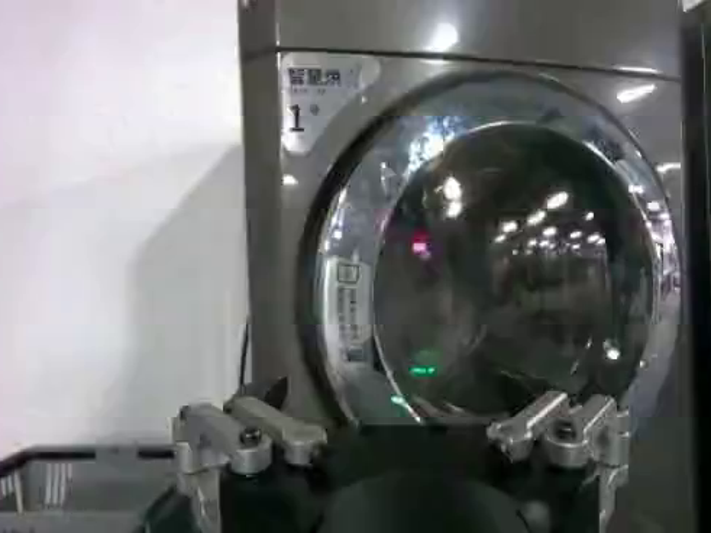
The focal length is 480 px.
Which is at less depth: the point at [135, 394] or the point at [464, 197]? the point at [464, 197]
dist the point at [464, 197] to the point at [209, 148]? around 0.87 m
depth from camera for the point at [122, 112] around 1.26 m
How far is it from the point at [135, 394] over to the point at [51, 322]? around 0.28 m
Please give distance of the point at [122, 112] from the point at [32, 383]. around 0.73 m
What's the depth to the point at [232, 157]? around 1.31 m
